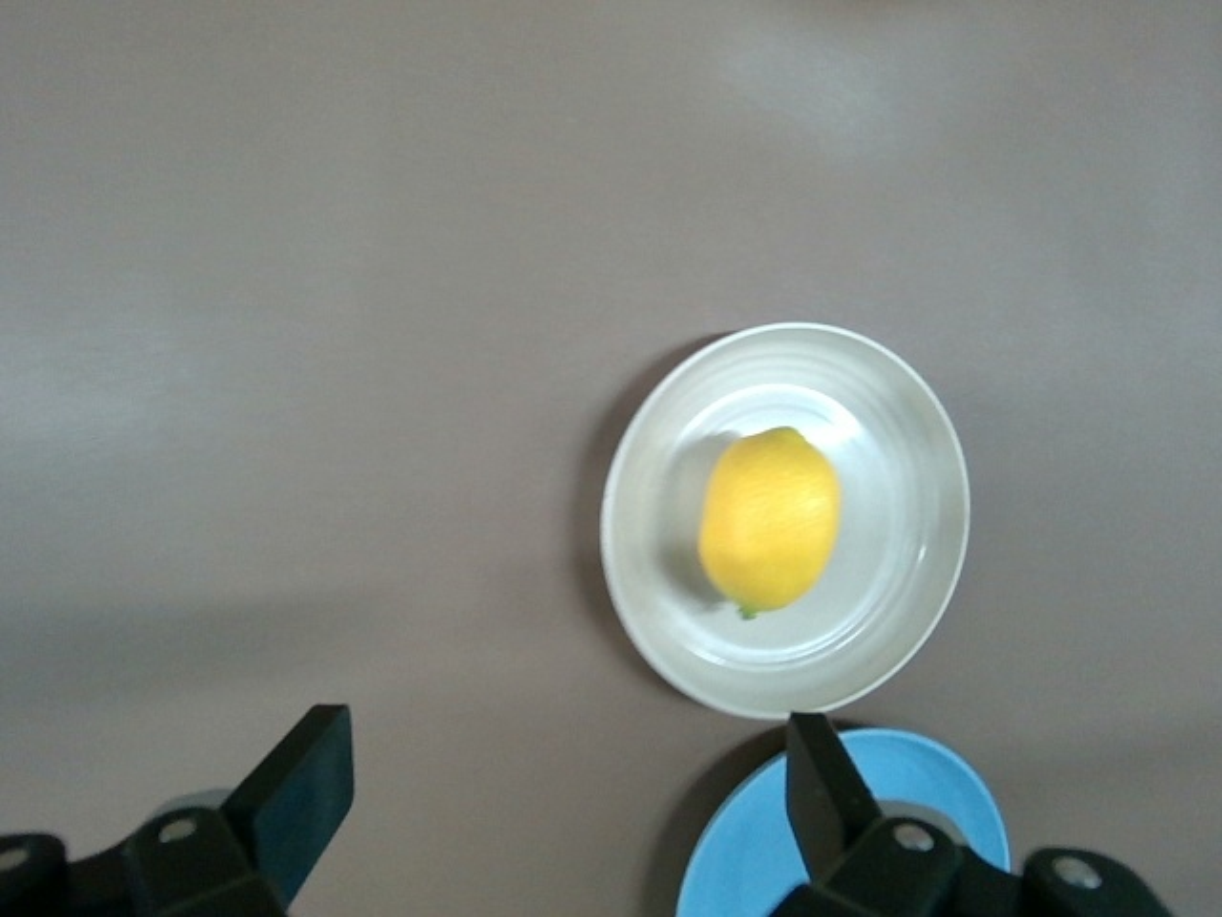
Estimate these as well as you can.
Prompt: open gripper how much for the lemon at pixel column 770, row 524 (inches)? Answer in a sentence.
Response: Edge to edge, the lemon at pixel column 770, row 524 spans 2.3 inches.

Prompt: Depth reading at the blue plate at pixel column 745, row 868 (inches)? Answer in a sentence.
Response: The distance between the lens and the blue plate at pixel column 745, row 868 is 15.3 inches.

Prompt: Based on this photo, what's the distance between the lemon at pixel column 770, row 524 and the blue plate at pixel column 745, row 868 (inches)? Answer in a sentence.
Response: A straight line from the lemon at pixel column 770, row 524 to the blue plate at pixel column 745, row 868 would be 7.9 inches long.

